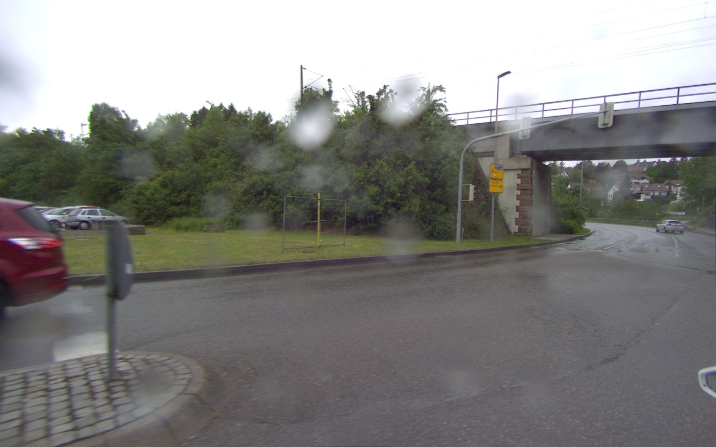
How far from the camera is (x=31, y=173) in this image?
147 ft

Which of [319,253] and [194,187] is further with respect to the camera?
[194,187]

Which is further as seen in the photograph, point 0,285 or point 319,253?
point 319,253

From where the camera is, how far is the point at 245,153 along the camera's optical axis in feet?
92.4

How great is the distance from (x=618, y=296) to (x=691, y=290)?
2.43 metres

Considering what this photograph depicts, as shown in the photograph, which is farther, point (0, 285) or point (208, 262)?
point (208, 262)

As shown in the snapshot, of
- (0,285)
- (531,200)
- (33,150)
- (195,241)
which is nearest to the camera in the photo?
(0,285)

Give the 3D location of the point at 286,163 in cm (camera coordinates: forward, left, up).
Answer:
(2352, 476, 387)

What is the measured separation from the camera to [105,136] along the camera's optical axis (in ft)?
111

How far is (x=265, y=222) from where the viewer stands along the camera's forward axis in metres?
24.2

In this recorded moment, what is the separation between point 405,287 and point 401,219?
1293cm

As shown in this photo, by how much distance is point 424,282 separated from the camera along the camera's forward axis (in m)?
8.76

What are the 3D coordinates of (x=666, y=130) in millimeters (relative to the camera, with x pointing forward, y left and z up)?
(24465, -20399, 6159)

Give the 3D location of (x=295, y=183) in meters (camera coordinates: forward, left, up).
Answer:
(23.46, 4.18, 2.65)

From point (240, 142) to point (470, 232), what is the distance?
58.1 feet

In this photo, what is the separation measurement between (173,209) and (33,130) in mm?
71398

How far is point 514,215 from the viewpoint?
29.3 m

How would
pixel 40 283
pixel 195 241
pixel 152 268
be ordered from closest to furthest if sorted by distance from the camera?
1. pixel 40 283
2. pixel 152 268
3. pixel 195 241

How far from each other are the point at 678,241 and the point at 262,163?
31.2 meters

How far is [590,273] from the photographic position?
36.2 feet

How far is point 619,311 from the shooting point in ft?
21.2

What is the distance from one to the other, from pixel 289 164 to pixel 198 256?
14438 millimetres

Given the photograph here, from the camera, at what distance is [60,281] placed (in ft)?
16.2
